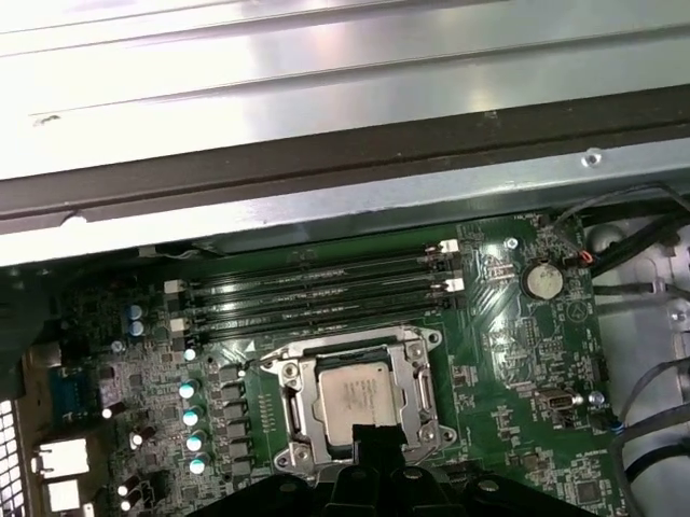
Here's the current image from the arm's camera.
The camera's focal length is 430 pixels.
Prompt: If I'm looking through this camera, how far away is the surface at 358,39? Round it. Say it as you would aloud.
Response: twenty-seven centimetres

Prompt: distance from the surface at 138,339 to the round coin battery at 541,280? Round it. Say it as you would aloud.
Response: twenty-three centimetres

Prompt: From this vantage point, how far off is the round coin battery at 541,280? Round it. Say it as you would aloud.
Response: twenty-four centimetres

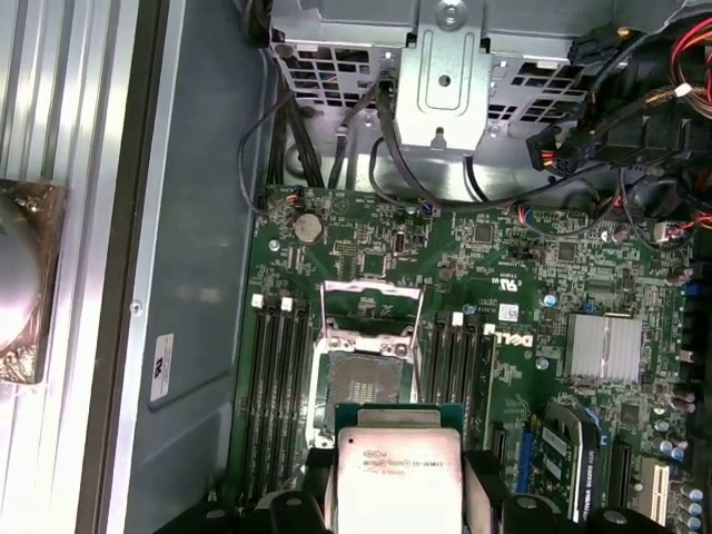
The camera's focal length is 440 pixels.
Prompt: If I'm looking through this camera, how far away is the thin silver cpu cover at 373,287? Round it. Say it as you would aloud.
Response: thirty centimetres

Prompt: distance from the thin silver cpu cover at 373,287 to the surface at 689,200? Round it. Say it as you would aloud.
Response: twenty centimetres

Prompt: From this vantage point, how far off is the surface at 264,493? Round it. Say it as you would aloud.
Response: thirty-one centimetres

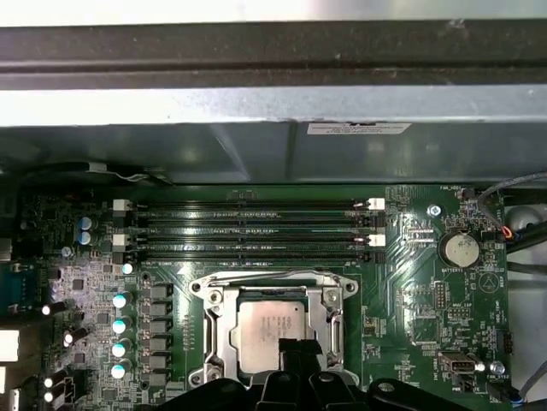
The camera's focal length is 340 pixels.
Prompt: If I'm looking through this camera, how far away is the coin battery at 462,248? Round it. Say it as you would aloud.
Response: twenty centimetres

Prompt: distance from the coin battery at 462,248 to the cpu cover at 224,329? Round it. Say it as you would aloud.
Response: fifteen centimetres

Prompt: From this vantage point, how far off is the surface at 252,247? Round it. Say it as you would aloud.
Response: twenty-one centimetres

